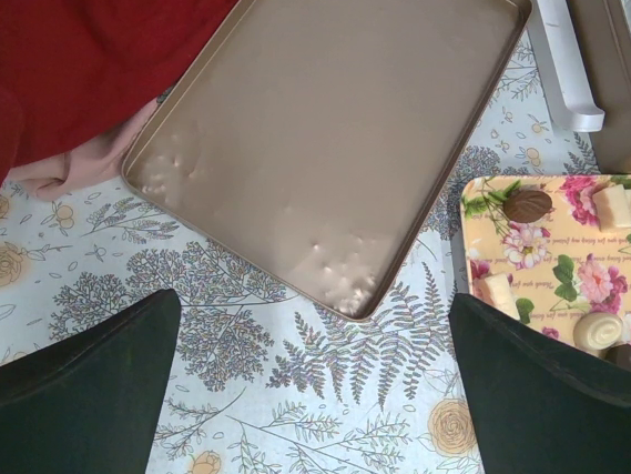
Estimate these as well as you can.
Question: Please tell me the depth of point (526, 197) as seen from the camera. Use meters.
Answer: 0.366 meters.

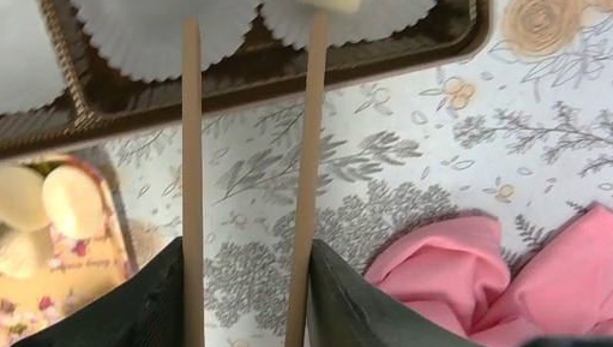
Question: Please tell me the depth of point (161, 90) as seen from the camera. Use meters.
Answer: 0.213 meters.

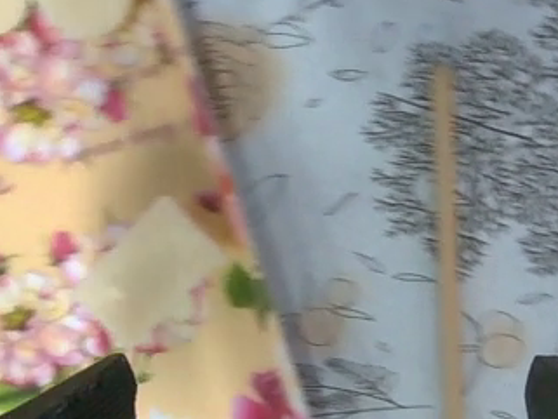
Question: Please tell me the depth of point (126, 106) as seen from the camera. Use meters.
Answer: 0.198 meters.

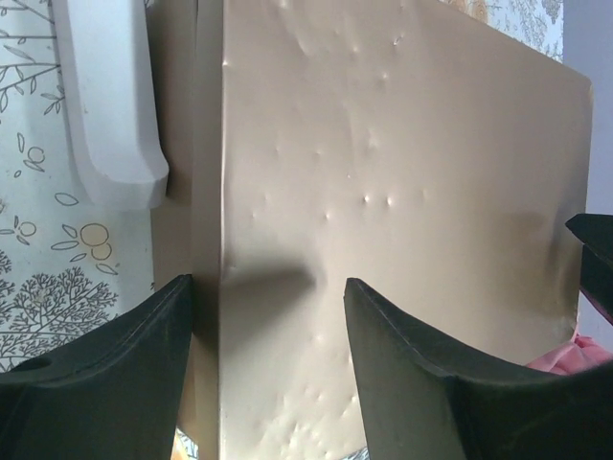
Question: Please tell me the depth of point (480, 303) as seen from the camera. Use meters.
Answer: 0.244 meters.

